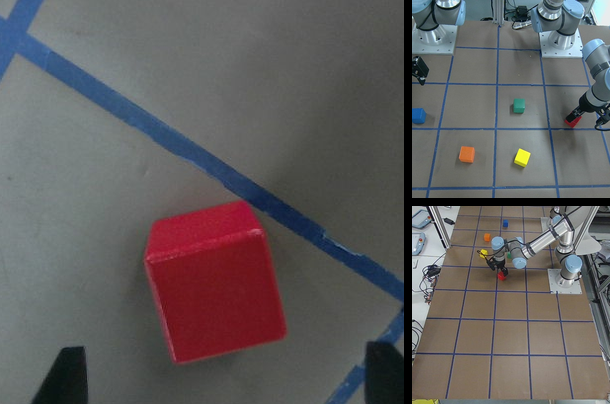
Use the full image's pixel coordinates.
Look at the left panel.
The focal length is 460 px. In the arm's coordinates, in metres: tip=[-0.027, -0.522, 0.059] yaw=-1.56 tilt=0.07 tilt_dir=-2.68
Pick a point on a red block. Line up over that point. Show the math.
Red block: at (213, 281)
Going straight down, the gripper lands at: (215, 321)
Gap right in the picture ≈ -0.001 m
Gap up in the picture ≈ 0.017 m
Picture right, in the arm's axes = (cos(yaw), sin(yaw)) = (cos(-1.56), sin(-1.56)) = (0.011, -1.000)
Picture up, in the arm's axes = (-sin(yaw), cos(yaw)) = (1.000, 0.011)
Move = gap right * picture right + gap up * picture up = -0.001 * (0.011, -1.000) + 0.017 * (1.000, 0.011) = (0.017, 0.001) m
New position = tip + move = (-0.027, -0.522) + (0.017, 0.001) = (-0.010, -0.521) m
Distance to move = sqrt(0.017^2 + 0.001^2) = 0.017 m
Lined up already (within 0.02 m)? 0.017 < 0.02, so yes
